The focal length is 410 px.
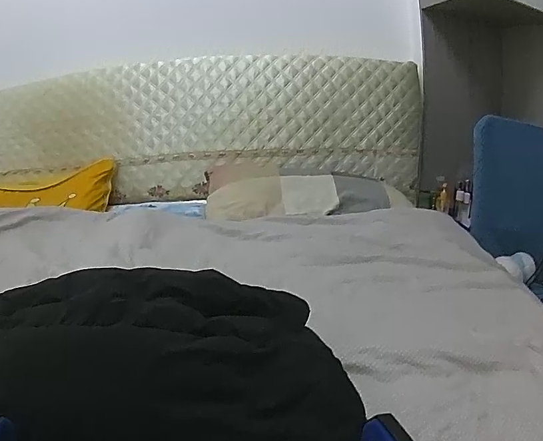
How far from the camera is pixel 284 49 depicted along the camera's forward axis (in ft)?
4.703

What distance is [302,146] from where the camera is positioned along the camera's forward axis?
4.742ft

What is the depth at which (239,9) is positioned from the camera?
4.544 feet

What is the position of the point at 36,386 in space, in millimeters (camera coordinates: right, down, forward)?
(-207, 144, 298)

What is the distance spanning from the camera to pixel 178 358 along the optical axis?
349 millimetres

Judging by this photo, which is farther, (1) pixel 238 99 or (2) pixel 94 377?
(1) pixel 238 99

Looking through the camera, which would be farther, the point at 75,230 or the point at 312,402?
the point at 75,230

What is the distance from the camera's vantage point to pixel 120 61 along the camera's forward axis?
140.5 cm

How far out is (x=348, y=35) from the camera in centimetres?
143.4

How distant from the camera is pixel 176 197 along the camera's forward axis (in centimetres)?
147.7

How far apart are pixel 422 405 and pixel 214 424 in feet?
0.972

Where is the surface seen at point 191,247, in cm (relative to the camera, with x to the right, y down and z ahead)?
(-18.6, 6.2, 94.3)

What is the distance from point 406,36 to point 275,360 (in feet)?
4.840

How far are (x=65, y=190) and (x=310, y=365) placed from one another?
1172 millimetres

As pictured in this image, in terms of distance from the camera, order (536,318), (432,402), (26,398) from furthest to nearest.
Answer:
(536,318)
(432,402)
(26,398)

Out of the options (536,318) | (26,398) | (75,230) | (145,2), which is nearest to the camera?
(26,398)

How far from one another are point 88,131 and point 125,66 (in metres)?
0.281

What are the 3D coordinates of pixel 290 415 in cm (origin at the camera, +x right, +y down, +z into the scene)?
(2.2, 16.8, 33.1)

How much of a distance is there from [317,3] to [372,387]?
1.372m

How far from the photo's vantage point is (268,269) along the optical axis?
833mm

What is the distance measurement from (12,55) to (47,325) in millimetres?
1508

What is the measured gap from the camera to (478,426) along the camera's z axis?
426 millimetres

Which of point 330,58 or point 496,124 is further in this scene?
point 330,58
